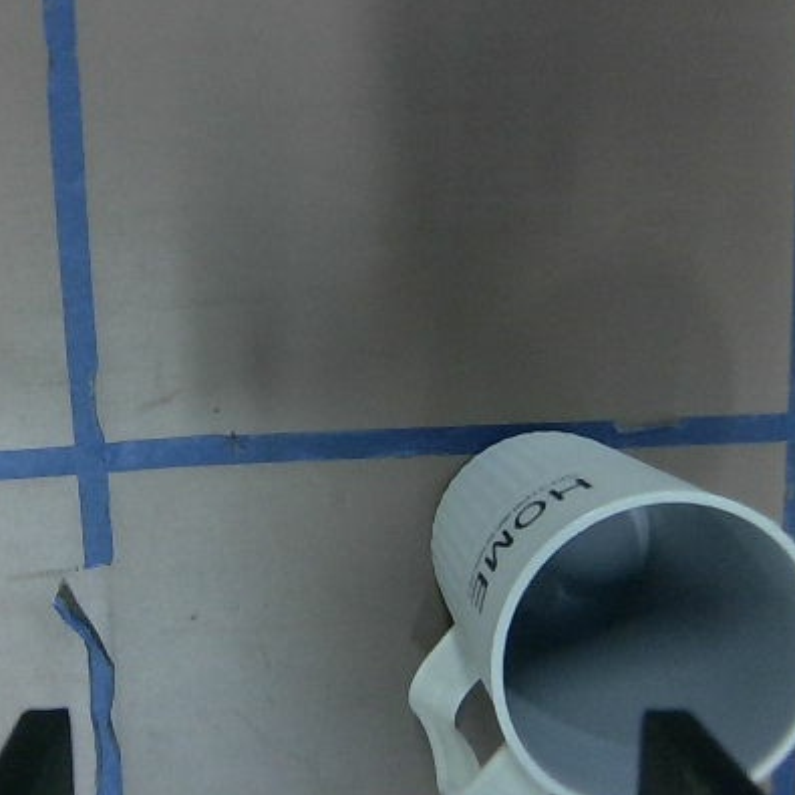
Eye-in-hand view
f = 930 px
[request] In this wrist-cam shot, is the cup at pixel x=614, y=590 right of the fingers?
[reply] yes
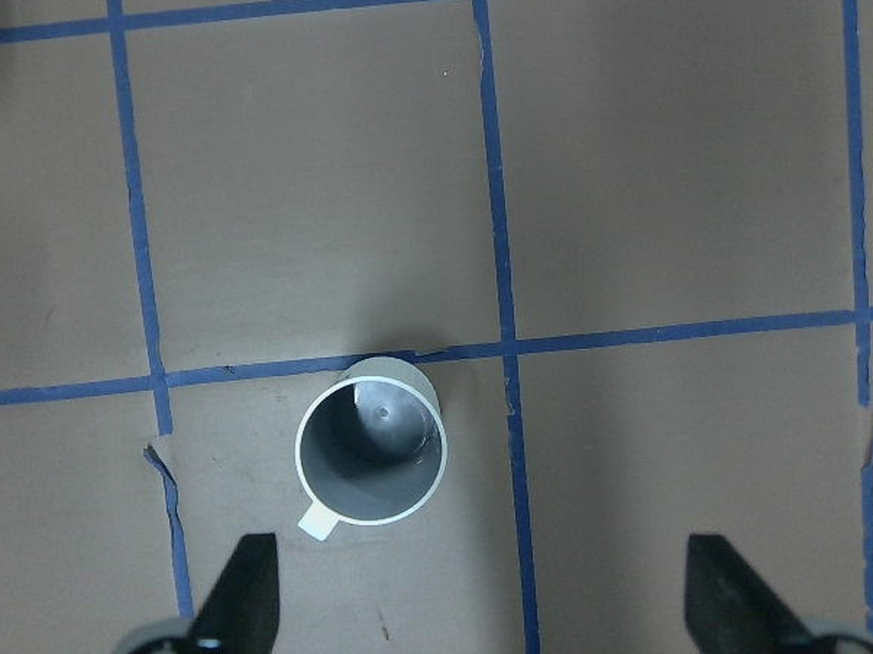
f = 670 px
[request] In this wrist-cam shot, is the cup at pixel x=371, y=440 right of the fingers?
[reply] no
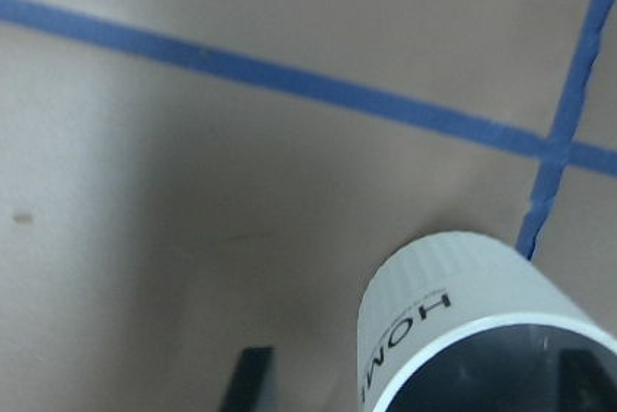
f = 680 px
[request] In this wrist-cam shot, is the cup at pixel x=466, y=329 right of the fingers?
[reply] yes
